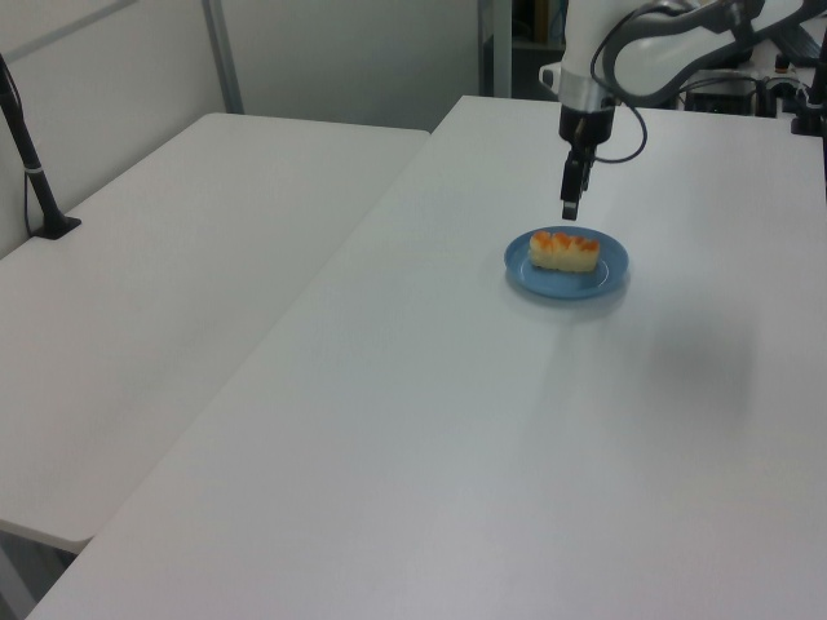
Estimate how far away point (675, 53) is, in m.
0.900
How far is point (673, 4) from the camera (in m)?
0.968
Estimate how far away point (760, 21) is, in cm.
85.7
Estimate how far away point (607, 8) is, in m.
0.985
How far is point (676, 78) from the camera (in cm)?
91.7
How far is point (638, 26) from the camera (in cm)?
91.3
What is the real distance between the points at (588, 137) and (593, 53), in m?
0.121
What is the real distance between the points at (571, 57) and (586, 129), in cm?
10.3
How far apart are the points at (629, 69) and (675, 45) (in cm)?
5.5
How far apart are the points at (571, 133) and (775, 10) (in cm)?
31.9
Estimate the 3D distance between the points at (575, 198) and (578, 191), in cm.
1.1
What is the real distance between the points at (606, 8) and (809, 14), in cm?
23.9
